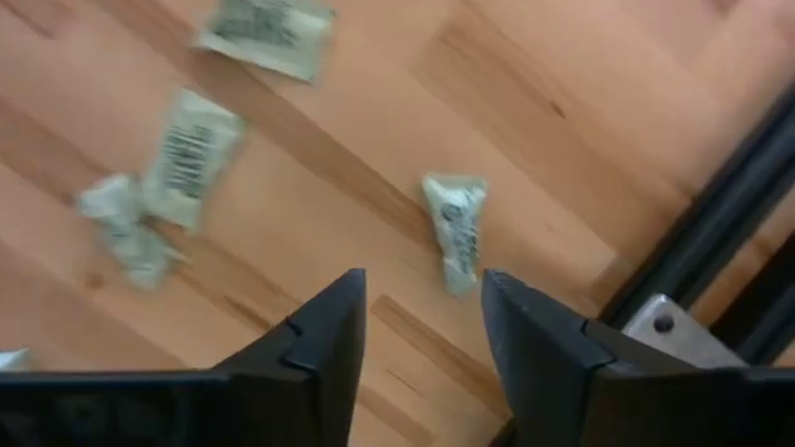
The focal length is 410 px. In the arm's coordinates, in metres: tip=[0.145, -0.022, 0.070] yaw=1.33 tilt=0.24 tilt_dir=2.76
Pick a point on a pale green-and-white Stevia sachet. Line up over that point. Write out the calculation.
Pale green-and-white Stevia sachet: pixel (454, 191)
Going straight down, the gripper lands at: (411, 238)
Offset right in the picture ≈ 0.019 m
Offset up in the picture ≈ 0.022 m
Picture right, in the arm's axes = (cos(yaw), sin(yaw)) = (cos(1.33), sin(1.33)) = (0.238, 0.971)
Picture up, in the arm's axes = (-sin(yaw), cos(yaw)) = (-0.971, 0.238)
Move = offset right × picture right + offset up × picture up = 0.019 × (0.238, 0.971) + 0.022 × (-0.971, 0.238) = (-0.017, 0.024) m
New position = tip + move = (0.145, -0.022) + (-0.017, 0.024) = (0.128, 0.002) m
Distance to move = √((-0.017)² + 0.024²) = 0.029 m
Lined up before the move (within 0.02 m)? 0.029 ≥ 0.02, so no
